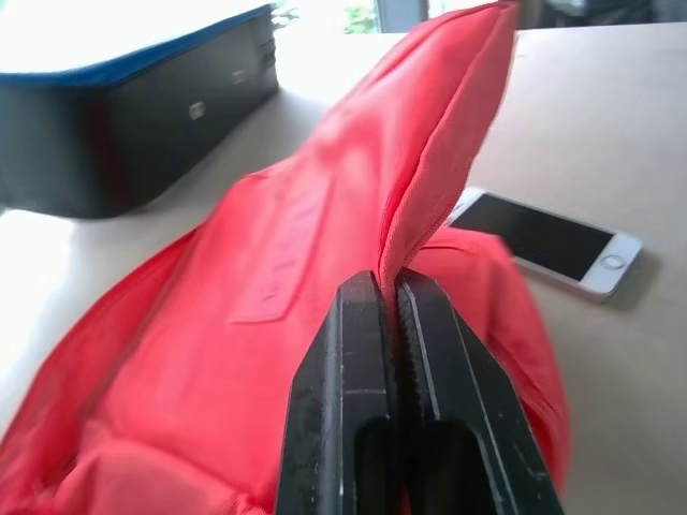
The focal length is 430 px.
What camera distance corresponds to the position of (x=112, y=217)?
0.33 m

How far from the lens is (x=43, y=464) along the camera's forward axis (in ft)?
0.60

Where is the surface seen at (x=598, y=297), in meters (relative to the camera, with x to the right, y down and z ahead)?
(0.133, 0.020, 0.219)

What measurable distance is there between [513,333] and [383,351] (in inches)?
5.64

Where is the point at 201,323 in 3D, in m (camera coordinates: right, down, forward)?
(-0.076, 0.034, 0.224)

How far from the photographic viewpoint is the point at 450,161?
9.3 centimetres

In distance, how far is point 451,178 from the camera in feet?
0.31

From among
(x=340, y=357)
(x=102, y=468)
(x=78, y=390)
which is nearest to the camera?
(x=340, y=357)

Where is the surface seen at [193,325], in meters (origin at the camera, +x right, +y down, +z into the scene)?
(-0.081, 0.035, 0.225)

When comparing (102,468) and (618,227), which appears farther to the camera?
(618,227)

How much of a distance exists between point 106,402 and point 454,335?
200 millimetres

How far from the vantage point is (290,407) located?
2.39 inches

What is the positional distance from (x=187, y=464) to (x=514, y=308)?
6.23 inches

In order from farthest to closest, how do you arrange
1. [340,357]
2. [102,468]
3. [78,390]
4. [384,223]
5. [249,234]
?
[249,234] > [78,390] > [102,468] > [384,223] > [340,357]

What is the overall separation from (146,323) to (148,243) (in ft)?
0.36

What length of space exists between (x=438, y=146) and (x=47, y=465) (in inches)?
8.27

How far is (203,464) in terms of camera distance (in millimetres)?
167

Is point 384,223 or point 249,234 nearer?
point 384,223

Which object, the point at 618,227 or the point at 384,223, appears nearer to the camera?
the point at 384,223

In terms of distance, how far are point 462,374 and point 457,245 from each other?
179 millimetres

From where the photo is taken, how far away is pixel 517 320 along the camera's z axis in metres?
0.19

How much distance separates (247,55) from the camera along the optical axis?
0.45m

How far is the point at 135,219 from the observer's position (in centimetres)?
36.5
